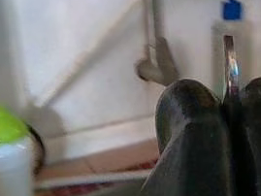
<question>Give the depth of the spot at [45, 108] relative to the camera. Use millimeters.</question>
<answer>Approximately 520 millimeters.</answer>
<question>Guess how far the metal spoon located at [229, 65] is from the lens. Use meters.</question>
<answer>That's 0.091 meters.</answer>
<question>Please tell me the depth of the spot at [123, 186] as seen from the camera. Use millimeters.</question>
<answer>Close to 480 millimeters.</answer>
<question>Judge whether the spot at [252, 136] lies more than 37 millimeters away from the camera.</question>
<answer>yes</answer>
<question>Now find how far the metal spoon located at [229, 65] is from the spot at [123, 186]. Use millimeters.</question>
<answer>Roughly 407 millimeters in a straight line.</answer>
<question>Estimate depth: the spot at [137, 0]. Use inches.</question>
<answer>Somewhere near 18.4 inches.</answer>
